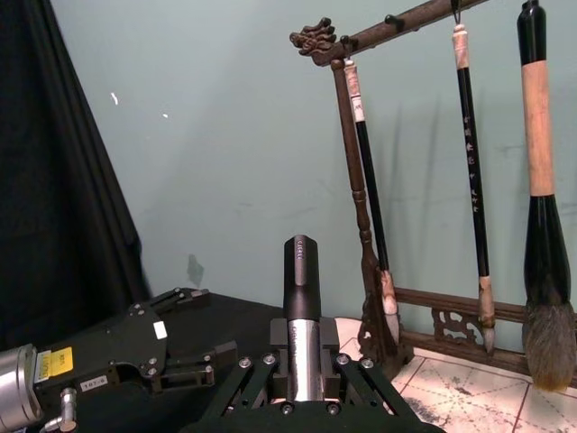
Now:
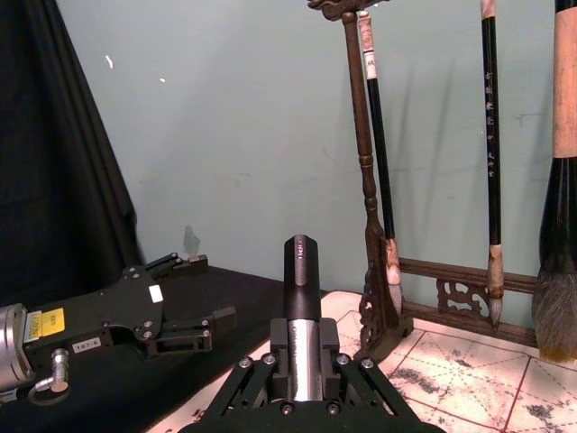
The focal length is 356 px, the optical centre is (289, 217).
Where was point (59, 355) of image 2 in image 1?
[67, 395]
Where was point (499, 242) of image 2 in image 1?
[487, 273]
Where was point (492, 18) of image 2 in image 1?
[466, 68]
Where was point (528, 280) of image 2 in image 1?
[517, 309]
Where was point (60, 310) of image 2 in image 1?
[69, 349]
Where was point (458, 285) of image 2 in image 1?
[452, 314]
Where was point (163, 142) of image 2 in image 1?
[166, 174]
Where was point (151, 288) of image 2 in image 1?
[155, 324]
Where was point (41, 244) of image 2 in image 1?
[48, 275]
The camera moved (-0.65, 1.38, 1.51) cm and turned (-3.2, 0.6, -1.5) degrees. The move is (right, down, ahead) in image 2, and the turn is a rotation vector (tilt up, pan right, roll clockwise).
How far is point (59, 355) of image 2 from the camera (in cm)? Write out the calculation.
Match in image 1: (67, 395)
Lens distortion: small
Corrected for the turn = (67, 395) rotated by (3.2, -0.6, 1.5) degrees = (63, 366)
Parallax in y = 366 - 355 = 11 px
Pixels from centre = 366 - 217 = 149 px
Depth = (focal length × move down - pixels from centre × move ahead) / parallax = (356 × 1.38 - 149 × 1.51) / 11 = (491.28 - 224.99) / 11 = 266.29 / 11 = 24.2 cm
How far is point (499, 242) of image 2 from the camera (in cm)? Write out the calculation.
Match in image 1: (487, 273)
Lens distortion: small
Corrected for the turn = (487, 273) rotated by (3.2, -0.6, 1.5) degrees = (479, 258)
Parallax in x = 479 - 499 = -20 px
Pixels from centre = 479 - 289 = 190 px
Depth = (focal length × move right - pixels from centre × move ahead) / parallax = (356 × (-0.65) - 190 × 1.51) / (-20) = (-231.4 - 286.9) / (-20) = -518.3 / (-20) = 25.9 cm
